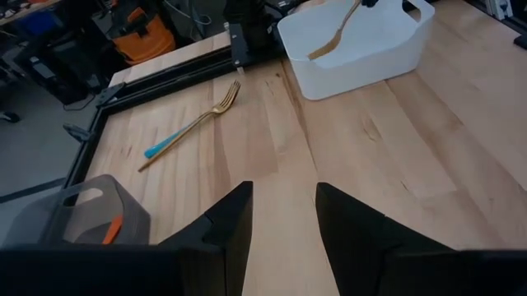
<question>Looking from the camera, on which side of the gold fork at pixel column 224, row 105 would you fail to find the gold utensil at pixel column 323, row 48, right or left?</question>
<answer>left</answer>
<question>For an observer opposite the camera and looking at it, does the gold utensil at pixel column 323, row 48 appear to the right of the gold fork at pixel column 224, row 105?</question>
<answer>no</answer>
